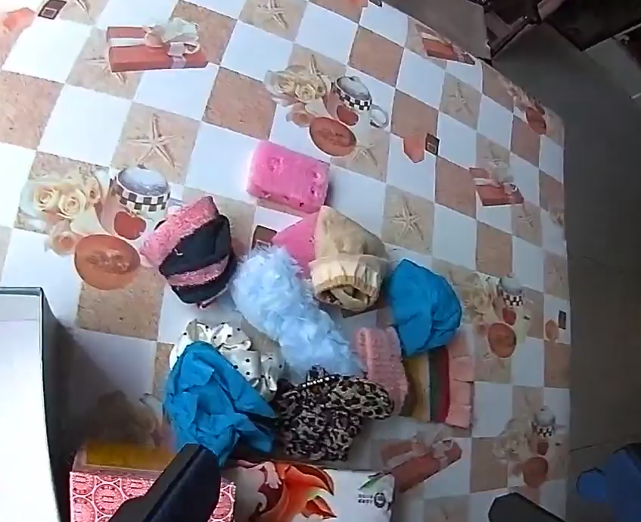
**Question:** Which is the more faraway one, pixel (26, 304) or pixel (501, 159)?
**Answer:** pixel (501, 159)

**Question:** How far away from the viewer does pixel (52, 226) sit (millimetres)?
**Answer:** 317

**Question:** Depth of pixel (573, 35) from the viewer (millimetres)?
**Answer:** 1844

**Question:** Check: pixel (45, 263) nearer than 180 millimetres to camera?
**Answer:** no

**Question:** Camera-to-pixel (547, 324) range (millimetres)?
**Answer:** 456

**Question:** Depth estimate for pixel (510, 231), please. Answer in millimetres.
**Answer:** 479

